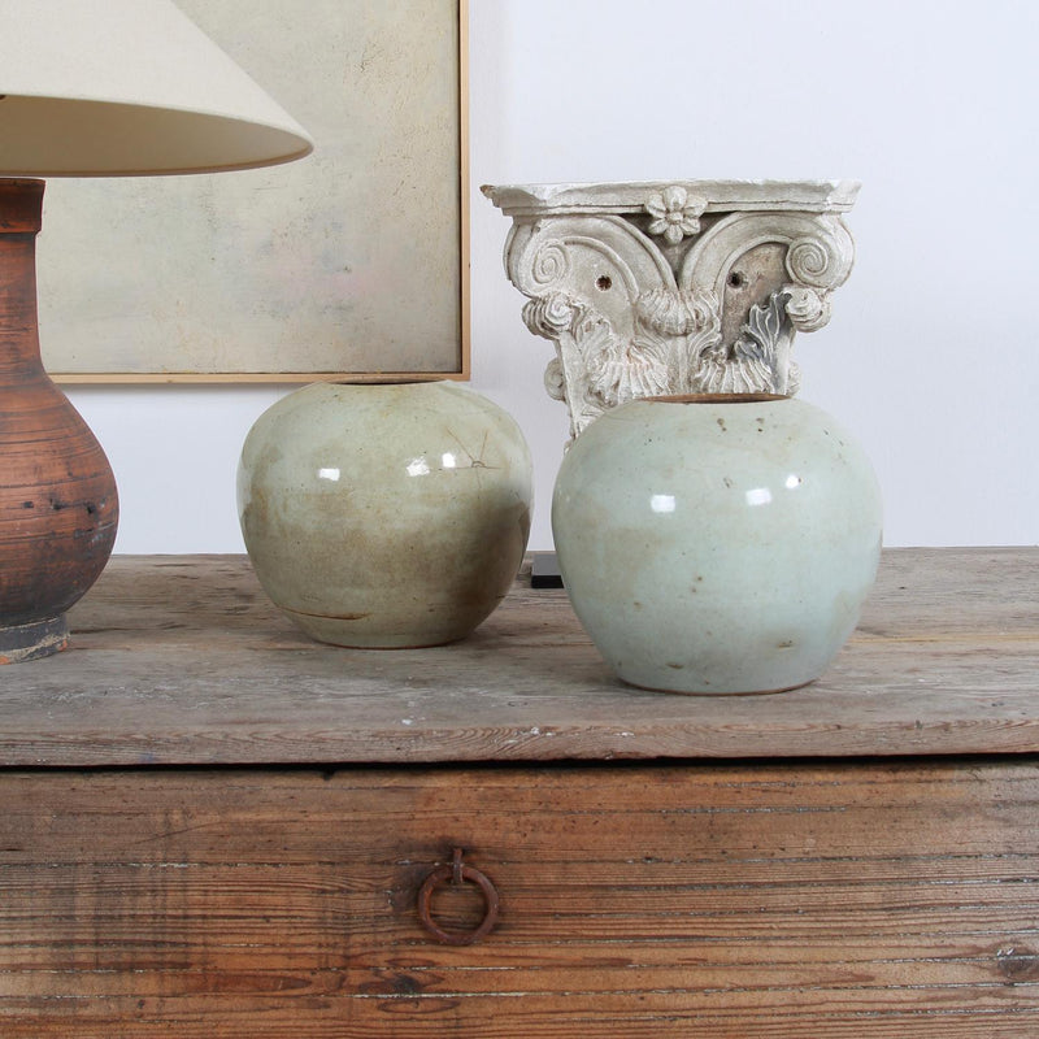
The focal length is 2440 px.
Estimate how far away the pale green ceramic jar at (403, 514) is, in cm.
173.1
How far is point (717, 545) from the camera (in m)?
1.609
